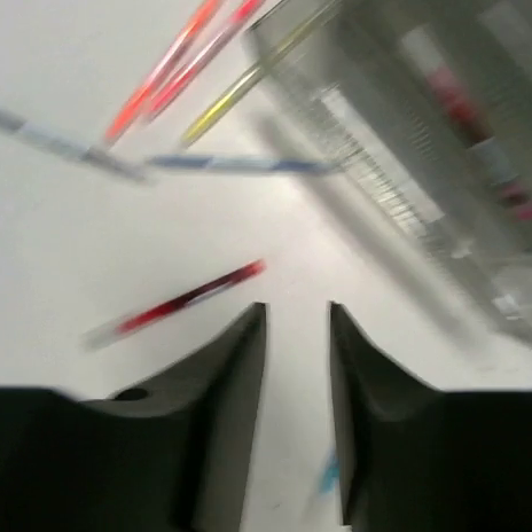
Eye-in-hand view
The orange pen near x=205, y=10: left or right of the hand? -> left
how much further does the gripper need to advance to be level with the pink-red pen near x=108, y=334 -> around 0.088 m
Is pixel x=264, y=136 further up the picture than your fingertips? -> yes
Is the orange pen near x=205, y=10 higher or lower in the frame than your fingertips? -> higher
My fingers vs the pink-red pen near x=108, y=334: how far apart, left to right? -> left 0.151 m
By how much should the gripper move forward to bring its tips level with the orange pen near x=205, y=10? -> around 0.275 m
